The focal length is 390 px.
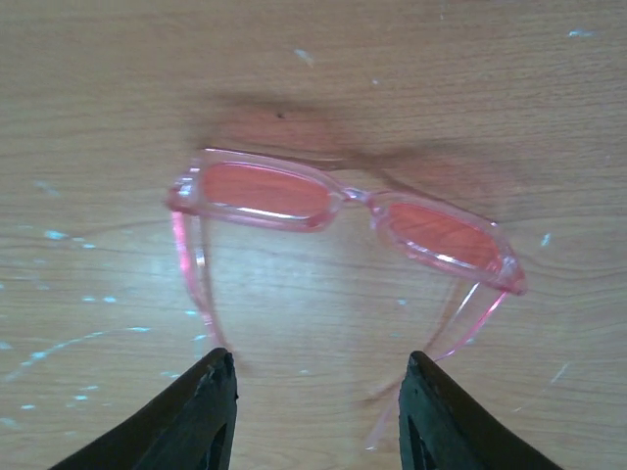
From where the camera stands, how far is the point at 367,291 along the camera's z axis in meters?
0.203

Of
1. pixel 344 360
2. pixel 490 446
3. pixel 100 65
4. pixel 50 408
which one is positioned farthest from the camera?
pixel 50 408

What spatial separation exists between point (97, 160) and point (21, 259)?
0.260 feet

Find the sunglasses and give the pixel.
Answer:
(343,201)

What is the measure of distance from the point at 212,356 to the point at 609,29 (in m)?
0.179

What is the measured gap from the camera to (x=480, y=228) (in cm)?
18.3

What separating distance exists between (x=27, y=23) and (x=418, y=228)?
0.607 feet

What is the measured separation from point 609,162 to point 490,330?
0.335ft

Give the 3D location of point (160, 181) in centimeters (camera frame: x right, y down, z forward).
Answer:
(-7.1, -2.4, 17.8)

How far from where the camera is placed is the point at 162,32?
0.490 ft

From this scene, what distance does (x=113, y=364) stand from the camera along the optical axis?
0.236 m

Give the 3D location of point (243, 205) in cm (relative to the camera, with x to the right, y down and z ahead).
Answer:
(-3.3, -1.3, 18.3)

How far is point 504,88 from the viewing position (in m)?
0.154

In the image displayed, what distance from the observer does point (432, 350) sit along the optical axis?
221 millimetres

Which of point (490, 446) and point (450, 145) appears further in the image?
point (450, 145)

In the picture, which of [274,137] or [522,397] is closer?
[274,137]

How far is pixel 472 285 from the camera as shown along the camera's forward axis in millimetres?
199

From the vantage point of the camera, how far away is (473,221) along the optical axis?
18.2 cm
